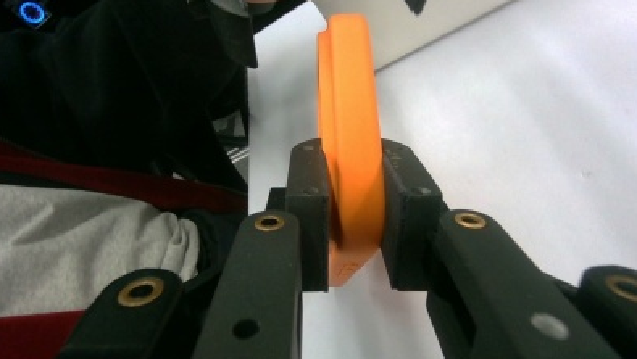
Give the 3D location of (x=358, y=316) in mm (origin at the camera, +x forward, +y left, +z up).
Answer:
(225, -26, -89)

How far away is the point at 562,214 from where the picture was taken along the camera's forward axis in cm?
19.6

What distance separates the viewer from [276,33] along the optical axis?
1.635ft

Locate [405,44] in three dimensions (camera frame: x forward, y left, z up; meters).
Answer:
(0.315, -0.079, 0.123)

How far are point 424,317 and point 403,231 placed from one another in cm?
15.1

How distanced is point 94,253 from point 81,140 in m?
0.127

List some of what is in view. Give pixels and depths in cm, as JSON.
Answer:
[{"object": "case", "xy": [347, 105], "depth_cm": 9.6}]

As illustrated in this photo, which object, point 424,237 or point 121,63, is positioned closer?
point 424,237

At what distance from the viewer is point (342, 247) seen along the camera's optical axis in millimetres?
96

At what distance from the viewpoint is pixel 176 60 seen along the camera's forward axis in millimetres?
308

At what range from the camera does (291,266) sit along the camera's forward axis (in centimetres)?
6.2

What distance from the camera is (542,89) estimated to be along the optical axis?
0.795 ft

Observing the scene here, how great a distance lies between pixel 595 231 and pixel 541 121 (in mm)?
81

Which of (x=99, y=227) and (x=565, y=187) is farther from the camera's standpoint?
(x=99, y=227)

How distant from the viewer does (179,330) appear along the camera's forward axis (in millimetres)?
59

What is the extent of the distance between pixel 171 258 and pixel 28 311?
0.112 m

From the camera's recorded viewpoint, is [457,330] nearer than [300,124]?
Yes

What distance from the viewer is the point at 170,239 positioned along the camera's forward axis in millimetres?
363
